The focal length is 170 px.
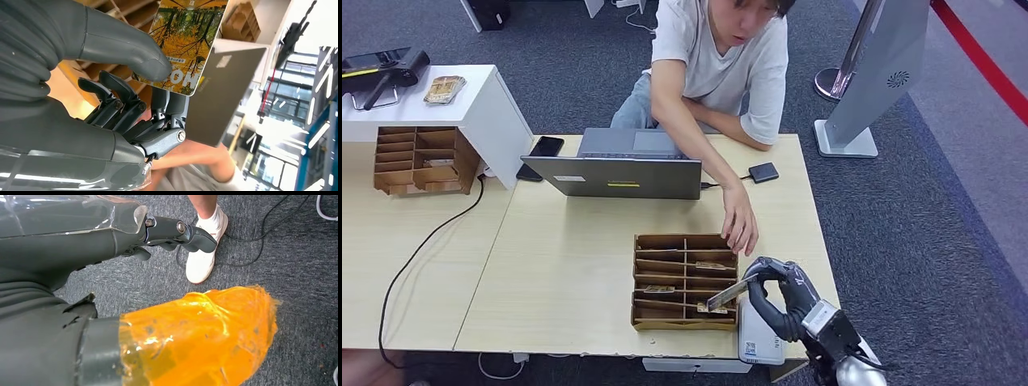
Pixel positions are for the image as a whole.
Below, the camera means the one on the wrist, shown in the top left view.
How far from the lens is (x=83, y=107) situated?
0.335m

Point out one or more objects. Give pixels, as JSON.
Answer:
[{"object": "card", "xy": [187, 40]}]

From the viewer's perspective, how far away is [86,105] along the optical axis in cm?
33.8
